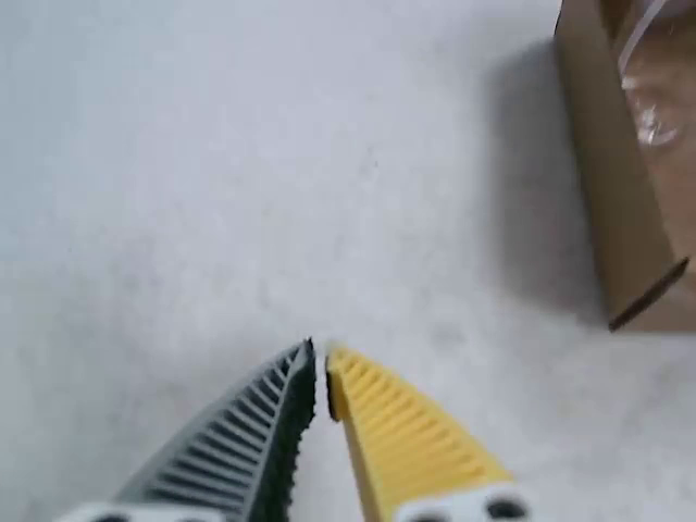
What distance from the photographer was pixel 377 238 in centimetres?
19.1

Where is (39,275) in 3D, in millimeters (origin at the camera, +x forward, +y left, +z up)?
(201, 126, -5)

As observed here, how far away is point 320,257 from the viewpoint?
190mm

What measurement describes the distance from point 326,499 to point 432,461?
78 millimetres

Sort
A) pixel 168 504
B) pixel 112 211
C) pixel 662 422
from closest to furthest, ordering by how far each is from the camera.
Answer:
pixel 168 504 → pixel 662 422 → pixel 112 211

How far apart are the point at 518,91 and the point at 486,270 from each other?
8.8 centimetres

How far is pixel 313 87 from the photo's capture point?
229 mm

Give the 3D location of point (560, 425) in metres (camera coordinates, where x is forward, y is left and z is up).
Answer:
(0.155, -0.067, -0.051)

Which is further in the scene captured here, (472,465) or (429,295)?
(429,295)

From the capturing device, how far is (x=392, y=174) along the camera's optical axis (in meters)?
0.20

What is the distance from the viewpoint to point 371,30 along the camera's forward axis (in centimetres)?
24.0

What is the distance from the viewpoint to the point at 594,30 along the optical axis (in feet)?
0.60

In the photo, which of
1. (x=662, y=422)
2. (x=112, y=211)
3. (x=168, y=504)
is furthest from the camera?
(x=112, y=211)

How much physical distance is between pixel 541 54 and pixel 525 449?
170 mm

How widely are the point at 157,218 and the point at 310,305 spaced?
0.08 meters

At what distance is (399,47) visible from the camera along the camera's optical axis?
234mm

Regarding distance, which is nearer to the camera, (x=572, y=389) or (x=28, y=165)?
(x=572, y=389)

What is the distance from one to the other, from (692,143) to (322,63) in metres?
0.16

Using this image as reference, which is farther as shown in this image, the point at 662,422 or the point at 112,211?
the point at 112,211

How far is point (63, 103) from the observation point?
0.24 m

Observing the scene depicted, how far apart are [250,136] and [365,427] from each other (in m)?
0.16

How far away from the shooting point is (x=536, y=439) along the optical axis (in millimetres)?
153

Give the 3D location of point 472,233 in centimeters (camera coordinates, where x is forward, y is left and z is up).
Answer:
(18.7, -4.7, 1.1)
